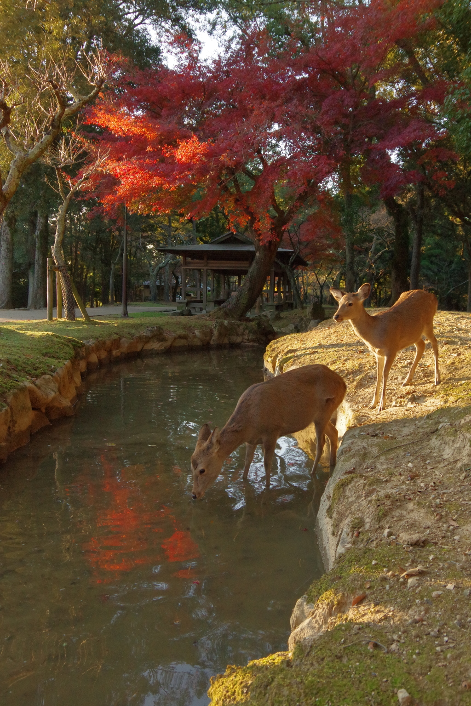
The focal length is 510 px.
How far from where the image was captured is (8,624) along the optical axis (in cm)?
362

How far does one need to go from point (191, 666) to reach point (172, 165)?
15980mm

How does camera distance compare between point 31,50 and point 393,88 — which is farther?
point 393,88

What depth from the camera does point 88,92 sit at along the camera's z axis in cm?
2159

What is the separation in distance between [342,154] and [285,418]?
40.5 feet

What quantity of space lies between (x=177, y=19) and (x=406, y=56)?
11.6 metres

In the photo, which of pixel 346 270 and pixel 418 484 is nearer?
pixel 418 484

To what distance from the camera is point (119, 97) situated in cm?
2002

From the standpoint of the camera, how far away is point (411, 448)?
4.95 metres

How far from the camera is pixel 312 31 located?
19.3 m

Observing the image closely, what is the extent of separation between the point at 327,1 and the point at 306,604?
19.6 metres

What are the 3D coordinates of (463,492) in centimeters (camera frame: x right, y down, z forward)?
(173, 106, 388)

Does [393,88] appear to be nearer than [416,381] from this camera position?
No

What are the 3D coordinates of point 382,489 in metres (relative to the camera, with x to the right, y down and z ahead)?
(1.20, 1.11, 4.17)

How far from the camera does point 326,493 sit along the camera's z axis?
4918 millimetres

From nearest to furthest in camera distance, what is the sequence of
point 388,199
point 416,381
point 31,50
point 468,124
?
point 416,381
point 468,124
point 31,50
point 388,199

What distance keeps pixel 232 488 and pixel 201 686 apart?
310cm

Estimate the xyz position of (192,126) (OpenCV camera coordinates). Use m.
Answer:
(-1.60, -8.33, 18.83)

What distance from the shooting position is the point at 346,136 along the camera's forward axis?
1705 cm

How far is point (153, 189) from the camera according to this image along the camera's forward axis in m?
18.3

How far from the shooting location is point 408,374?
739cm

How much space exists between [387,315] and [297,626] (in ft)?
14.8

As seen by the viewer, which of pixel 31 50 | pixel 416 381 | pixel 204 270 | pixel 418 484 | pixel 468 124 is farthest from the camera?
pixel 204 270
